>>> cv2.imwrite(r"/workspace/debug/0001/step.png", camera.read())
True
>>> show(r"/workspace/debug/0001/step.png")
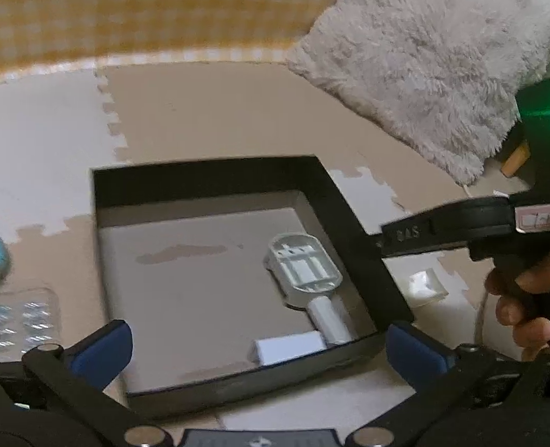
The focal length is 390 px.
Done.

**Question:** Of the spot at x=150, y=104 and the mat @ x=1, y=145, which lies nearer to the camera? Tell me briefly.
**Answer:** Should be the mat @ x=1, y=145.

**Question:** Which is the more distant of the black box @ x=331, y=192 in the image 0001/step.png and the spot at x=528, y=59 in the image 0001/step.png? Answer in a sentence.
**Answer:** That would be the spot at x=528, y=59 in the image 0001/step.png.

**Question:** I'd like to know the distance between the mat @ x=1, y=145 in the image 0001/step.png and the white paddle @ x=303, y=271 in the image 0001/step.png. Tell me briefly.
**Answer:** Roughly 35.3 centimetres.

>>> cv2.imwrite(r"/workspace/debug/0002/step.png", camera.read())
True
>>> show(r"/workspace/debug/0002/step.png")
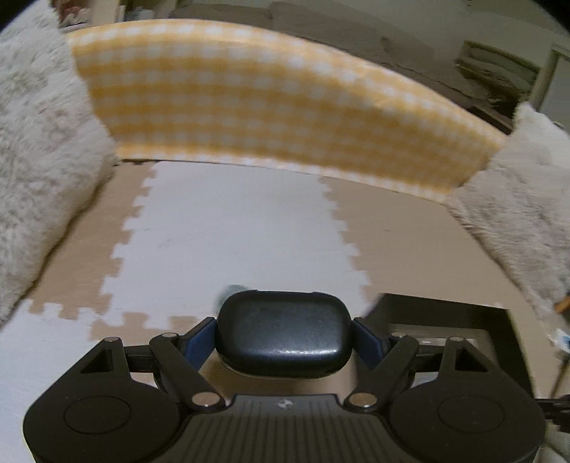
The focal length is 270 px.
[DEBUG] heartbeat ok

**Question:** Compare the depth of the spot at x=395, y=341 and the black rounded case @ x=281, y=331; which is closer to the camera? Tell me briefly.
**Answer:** the spot at x=395, y=341

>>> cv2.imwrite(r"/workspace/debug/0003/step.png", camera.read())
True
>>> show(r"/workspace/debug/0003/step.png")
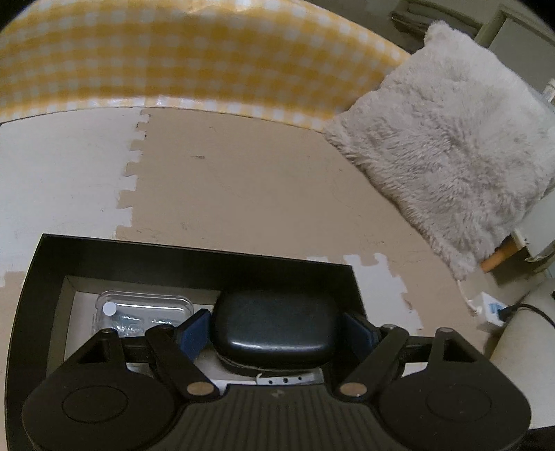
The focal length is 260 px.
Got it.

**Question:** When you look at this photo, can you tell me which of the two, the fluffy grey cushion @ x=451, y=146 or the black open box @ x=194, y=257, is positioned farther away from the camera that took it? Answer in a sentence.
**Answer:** The fluffy grey cushion sits farther back.

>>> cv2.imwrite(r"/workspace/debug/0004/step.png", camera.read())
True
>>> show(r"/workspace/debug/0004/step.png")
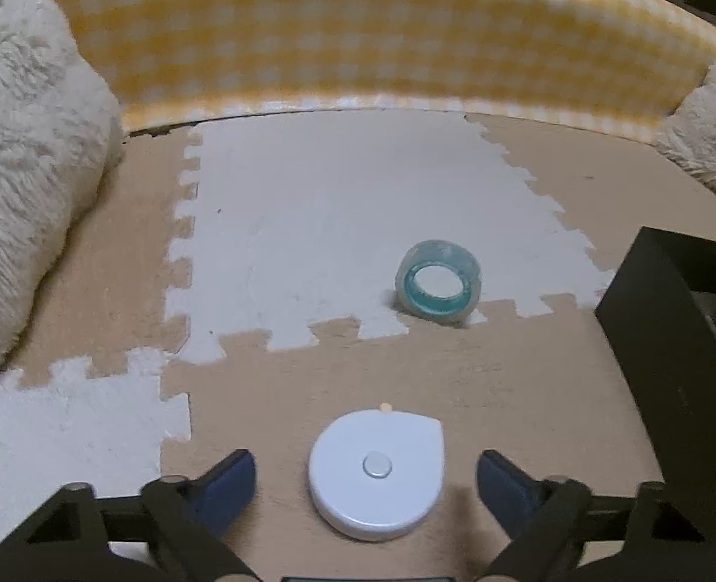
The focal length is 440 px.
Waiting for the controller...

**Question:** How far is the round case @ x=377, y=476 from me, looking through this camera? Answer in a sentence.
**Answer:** It's about 15.3 centimetres away.

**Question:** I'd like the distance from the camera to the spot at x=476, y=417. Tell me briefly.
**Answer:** Looks like 19.3 centimetres.

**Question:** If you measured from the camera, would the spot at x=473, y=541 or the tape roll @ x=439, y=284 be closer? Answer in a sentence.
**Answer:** The nearer one is the spot at x=473, y=541.

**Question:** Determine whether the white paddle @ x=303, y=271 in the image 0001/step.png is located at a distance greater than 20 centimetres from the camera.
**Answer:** yes

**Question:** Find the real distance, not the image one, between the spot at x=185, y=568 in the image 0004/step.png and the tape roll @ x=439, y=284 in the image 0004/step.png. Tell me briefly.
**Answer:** 21.6 centimetres

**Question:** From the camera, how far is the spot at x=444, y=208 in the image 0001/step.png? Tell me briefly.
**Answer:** Looks like 17.7 centimetres.

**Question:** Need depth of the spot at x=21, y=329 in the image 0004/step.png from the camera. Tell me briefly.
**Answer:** 19.7 centimetres or so.

